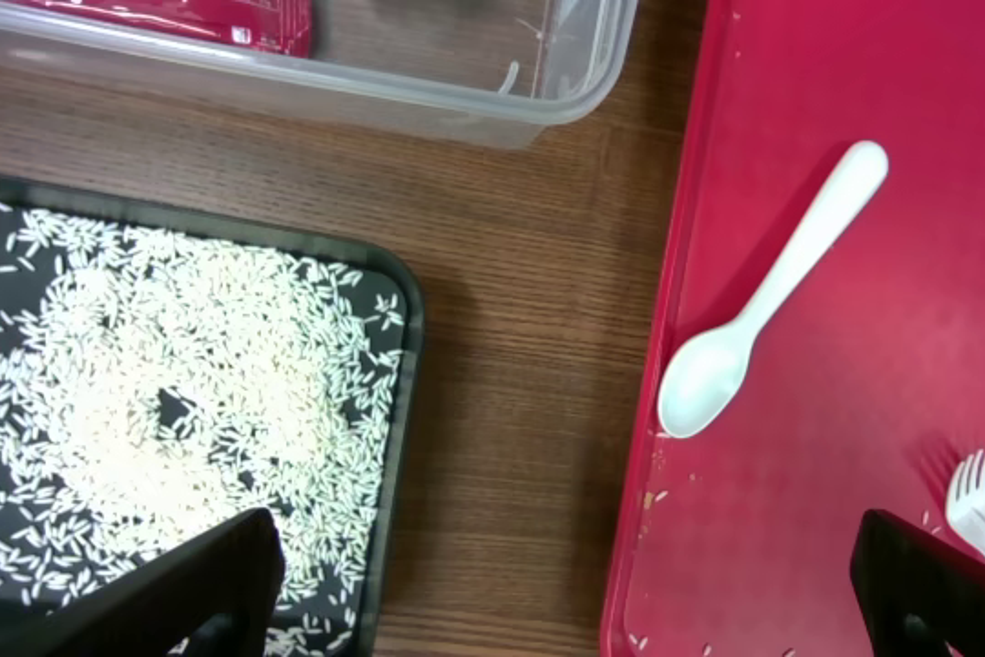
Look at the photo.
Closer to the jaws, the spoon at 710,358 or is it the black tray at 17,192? the spoon
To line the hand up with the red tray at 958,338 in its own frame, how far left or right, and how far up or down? right: 19.1 cm / down: 5.9 cm
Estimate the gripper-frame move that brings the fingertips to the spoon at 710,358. right: 6.1 cm / down: 5.3 cm / forward: 15.7 cm
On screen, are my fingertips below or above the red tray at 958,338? below
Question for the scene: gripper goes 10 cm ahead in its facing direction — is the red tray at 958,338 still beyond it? yes
